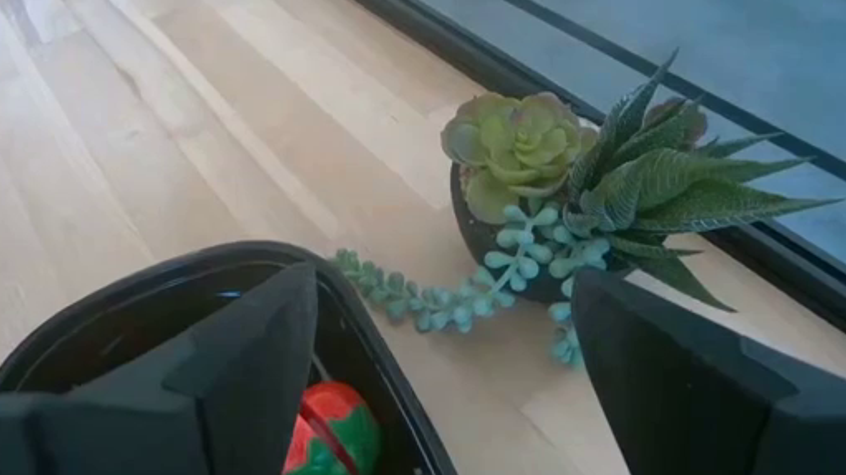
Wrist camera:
the green spiky potted plant sideways distance from gripper	right by 6.1 centimeters
measured depth of the green spiky potted plant	21.5 centimeters
